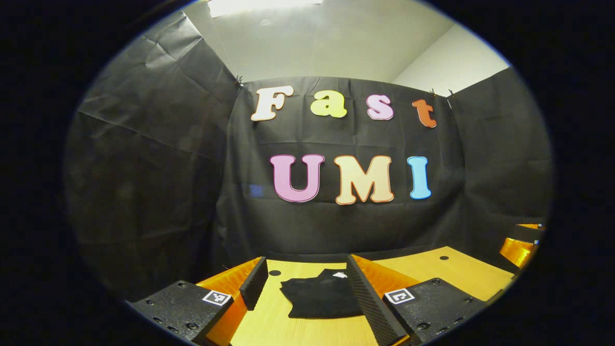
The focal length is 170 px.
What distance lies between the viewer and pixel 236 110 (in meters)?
1.016

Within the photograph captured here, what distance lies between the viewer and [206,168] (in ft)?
2.501

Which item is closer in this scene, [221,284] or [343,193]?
[221,284]

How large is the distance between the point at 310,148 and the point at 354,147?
24.8 cm

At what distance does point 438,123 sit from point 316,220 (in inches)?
41.74

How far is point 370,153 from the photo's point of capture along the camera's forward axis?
85.5cm

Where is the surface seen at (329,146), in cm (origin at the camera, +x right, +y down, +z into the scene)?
(12.2, -16.5, 89.1)

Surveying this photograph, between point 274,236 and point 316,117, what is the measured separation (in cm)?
83.6

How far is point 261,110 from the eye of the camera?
1002mm

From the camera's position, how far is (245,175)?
946mm

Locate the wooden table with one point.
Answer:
(307, 337)

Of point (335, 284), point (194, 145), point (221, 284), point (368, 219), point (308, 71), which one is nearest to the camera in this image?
point (221, 284)

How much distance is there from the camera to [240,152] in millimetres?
975

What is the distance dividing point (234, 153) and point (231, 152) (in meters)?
0.021

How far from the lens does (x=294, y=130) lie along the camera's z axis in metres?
0.937

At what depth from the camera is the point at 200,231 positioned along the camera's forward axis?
2.156 ft

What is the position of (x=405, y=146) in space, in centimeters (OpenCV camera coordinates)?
(56.8, -17.7, 82.1)

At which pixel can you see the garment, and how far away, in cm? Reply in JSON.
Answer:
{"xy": [320, 299], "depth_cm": 34.7}

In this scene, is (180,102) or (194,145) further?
(194,145)
